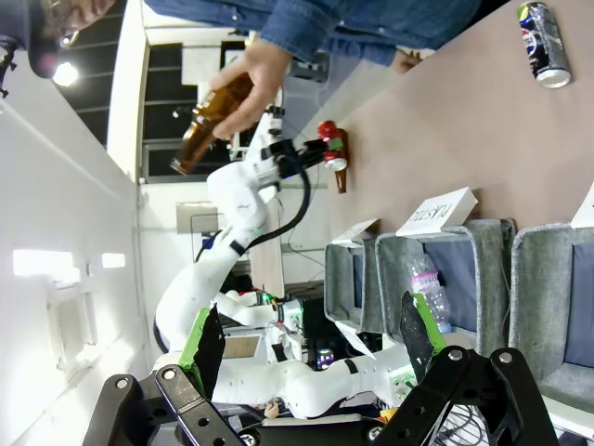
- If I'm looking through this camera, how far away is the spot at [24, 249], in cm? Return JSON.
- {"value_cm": 187}
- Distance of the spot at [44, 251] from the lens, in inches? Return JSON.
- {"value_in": 85}
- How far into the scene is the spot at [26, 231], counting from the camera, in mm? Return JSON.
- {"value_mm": 1908}
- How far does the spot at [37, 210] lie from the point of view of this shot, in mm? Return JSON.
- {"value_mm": 2079}
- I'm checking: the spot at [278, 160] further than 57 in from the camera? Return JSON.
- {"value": false}
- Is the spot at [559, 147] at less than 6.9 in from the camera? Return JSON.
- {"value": false}
